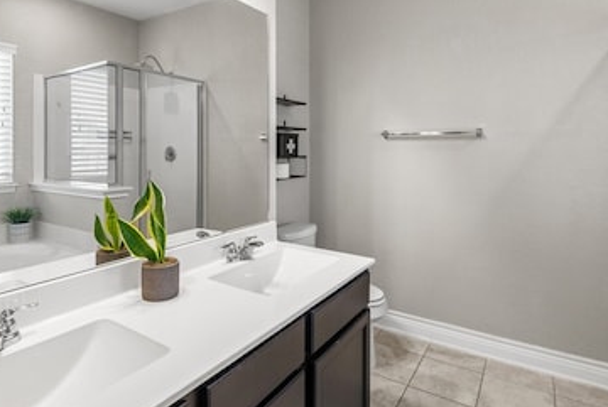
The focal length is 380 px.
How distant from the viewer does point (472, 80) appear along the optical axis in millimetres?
2230

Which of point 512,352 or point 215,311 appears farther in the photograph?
point 512,352

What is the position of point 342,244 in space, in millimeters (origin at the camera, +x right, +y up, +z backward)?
(272, -259, -2834)

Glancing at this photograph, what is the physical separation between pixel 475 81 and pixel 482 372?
1.65 m

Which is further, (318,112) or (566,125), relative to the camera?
(318,112)

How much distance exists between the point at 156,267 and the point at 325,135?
1843 mm

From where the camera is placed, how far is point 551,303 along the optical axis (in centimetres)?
223

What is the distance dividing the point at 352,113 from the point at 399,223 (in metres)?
0.82

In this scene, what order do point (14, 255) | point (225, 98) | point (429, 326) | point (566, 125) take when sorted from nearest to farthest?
point (14, 255)
point (225, 98)
point (566, 125)
point (429, 326)

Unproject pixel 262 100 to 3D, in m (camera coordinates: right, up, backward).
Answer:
(-0.21, 0.53, -1.85)

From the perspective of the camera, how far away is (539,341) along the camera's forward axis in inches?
90.0

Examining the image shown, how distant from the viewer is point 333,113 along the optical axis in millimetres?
2733

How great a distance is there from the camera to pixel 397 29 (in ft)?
7.93

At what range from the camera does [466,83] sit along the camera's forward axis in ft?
7.37

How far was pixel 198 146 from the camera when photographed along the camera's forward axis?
159 centimetres

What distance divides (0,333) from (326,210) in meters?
2.14

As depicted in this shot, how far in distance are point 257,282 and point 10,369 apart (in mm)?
866

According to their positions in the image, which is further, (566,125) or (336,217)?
(336,217)

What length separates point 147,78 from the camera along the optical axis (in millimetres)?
1298

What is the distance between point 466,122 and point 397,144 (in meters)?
0.45

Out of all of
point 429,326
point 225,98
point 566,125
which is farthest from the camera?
point 429,326

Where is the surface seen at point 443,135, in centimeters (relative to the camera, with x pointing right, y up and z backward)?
(85, 43, -231)

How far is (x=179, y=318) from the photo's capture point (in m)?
1.11
